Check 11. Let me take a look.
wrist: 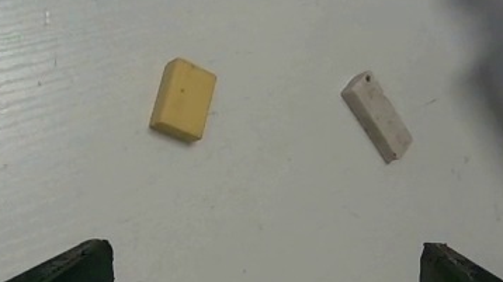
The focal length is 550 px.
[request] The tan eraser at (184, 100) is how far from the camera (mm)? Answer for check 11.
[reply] 248 mm
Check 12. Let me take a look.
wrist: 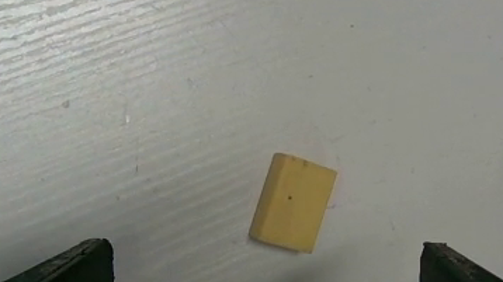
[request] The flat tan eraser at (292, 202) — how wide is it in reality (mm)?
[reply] 23 mm
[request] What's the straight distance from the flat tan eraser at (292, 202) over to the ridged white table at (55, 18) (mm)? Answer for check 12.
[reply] 98 mm
